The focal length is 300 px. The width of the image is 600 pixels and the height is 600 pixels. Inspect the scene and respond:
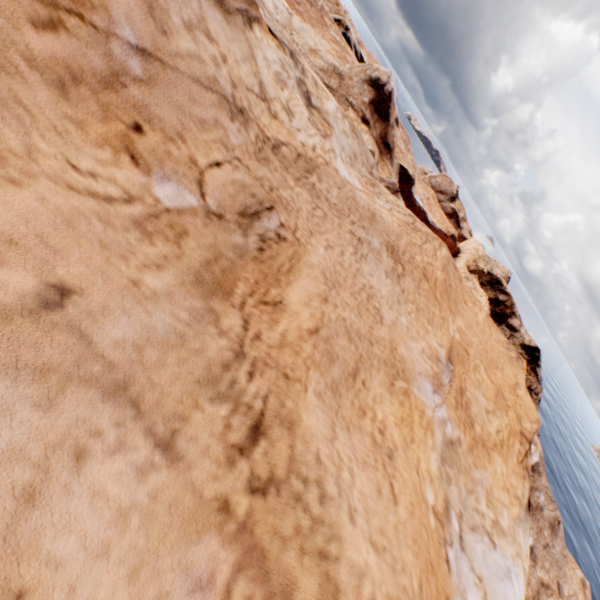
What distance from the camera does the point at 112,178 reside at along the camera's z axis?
3.55m

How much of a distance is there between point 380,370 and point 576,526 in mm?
81249

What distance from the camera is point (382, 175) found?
49.1 feet

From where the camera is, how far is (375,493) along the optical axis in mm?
4059

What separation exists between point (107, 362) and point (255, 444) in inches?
71.0

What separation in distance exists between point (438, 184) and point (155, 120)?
188 feet

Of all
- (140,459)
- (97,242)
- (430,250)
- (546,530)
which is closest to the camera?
(140,459)

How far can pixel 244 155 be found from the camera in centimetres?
564

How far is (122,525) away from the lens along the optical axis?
2.39 m

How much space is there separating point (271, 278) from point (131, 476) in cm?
339

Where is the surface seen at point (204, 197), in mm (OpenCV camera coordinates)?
(-1483, -1600, 4676)

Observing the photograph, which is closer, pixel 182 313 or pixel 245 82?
pixel 182 313

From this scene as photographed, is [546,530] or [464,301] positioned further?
[546,530]

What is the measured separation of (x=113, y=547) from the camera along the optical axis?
228 centimetres

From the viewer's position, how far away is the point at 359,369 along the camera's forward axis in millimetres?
5641

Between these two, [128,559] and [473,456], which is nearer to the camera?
[128,559]

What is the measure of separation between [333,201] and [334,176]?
914 mm

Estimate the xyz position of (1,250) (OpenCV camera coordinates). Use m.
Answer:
(-2.22, -0.37, 2.23)

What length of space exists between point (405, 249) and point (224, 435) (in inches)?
286

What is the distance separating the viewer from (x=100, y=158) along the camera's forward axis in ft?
11.5

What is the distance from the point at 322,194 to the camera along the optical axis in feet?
23.5

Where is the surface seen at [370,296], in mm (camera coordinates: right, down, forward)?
(1646, -76, 6977)

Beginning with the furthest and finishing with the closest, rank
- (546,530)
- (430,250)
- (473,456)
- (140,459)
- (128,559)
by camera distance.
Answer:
(546,530), (430,250), (473,456), (140,459), (128,559)
